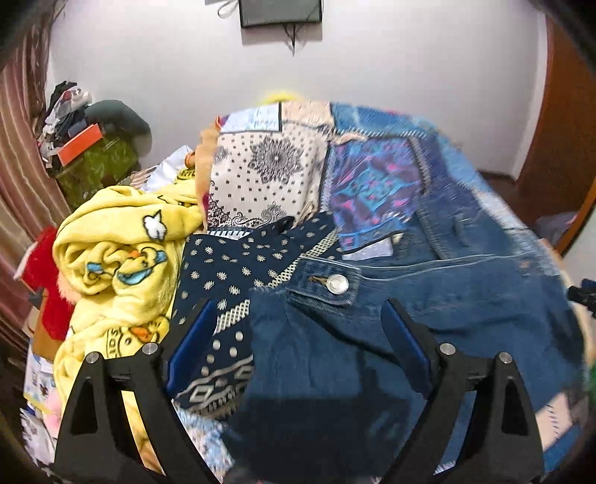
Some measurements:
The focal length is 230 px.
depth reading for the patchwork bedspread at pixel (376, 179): 38 cm
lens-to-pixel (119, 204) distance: 28 cm
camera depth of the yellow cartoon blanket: 24 cm
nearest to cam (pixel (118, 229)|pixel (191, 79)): pixel (118, 229)
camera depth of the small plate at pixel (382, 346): small plate not visible
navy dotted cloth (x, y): (231, 268)
